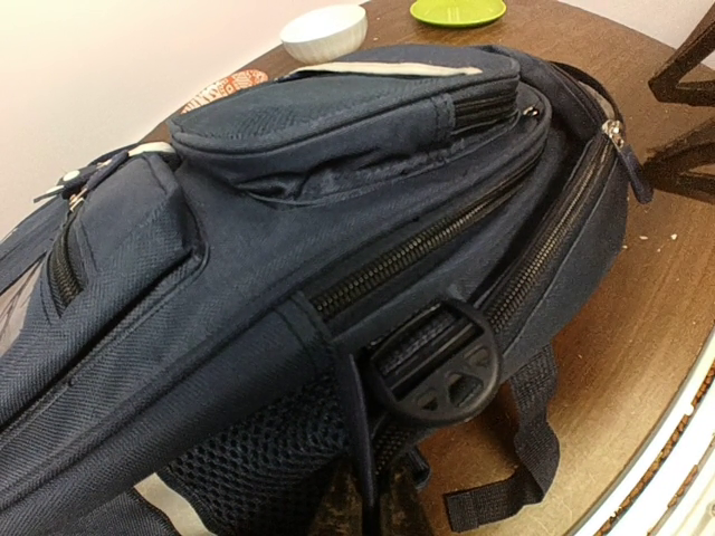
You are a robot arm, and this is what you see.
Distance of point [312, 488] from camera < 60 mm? No.
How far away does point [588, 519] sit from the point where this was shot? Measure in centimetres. 17.1 cm.
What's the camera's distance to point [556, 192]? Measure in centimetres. 12.9 cm.
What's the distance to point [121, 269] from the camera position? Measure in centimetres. 7.9 cm.
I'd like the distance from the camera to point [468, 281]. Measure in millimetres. 106 mm.
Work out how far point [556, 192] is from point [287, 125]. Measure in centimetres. 10.0 cm.
